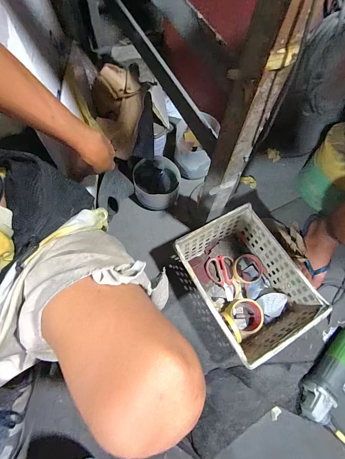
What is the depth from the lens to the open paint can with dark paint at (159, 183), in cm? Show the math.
Opposite edges: (156, 156), (156, 211)
True size parallel to the image plane ≈ 18.1 cm
Size in pixels = 211 - 156 = 55 px
Focal length ≈ 240 px
Depth = focal length * true size / size in pixels = 240 * 18.1 / 55 = 79.0 cm
